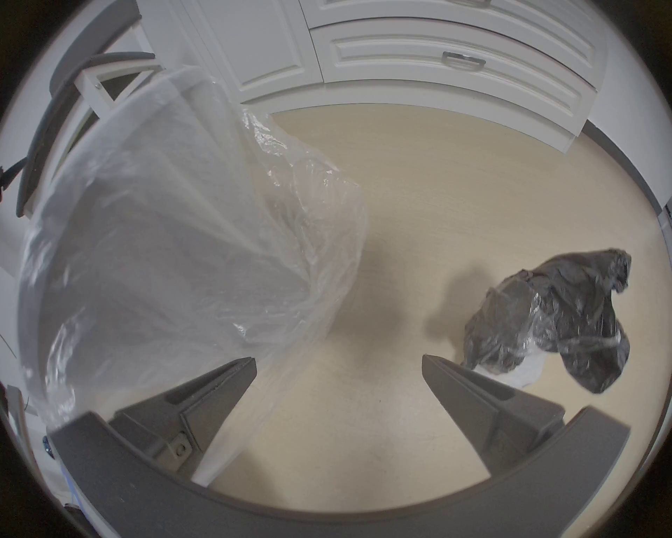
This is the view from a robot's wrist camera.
> Point (389, 114) is it farther from camera than point (326, 316)? True or false?
True.
> How much farther than point (267, 413) is point (469, 149) from the camera?
10 centimetres.
> What's the straight distance from point (386, 312) over to point (469, 149)?
40 centimetres.
> Work out how far point (386, 312) is from the camera's viewpoint.
22 centimetres.
> How far does the camera sit from point (353, 182)?
31 centimetres.
> Can you measure point (267, 413) to point (389, 114)?
69 centimetres.
> Find the depth of point (377, 148).
34 centimetres.
